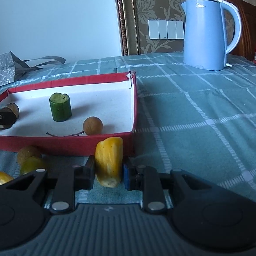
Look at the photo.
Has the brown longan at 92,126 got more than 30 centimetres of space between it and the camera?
no

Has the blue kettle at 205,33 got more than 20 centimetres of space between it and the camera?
yes

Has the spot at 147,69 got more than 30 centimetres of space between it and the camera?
yes

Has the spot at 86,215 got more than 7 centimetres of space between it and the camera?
no

